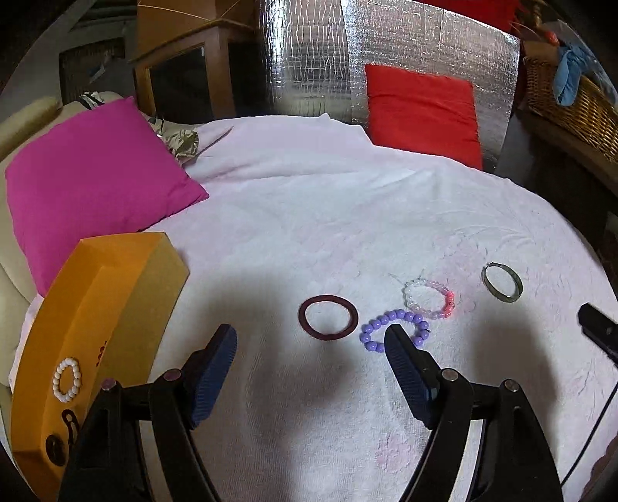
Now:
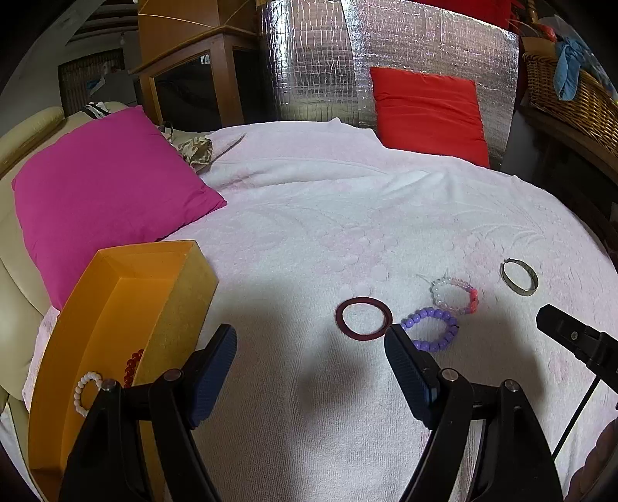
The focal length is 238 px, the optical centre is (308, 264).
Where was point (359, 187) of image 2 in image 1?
[342, 183]
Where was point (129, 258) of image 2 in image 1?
[108, 248]
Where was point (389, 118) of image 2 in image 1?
[381, 116]
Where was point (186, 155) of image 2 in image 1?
[172, 147]
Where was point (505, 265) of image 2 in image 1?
[487, 268]
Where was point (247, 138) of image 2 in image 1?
[234, 131]
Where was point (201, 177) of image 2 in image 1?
[186, 169]
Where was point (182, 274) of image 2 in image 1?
[150, 264]
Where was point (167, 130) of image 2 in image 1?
[158, 121]
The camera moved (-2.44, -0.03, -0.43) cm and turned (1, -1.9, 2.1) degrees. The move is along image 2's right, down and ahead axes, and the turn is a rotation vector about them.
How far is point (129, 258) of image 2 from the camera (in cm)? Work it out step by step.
Match in image 1: (108, 248)
Lens distortion: too large to triangulate
Depth ≈ 24.6 cm
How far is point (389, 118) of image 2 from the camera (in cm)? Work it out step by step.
Match in image 1: (381, 116)
Lens distortion: too large to triangulate
Depth ≈ 61.2 cm
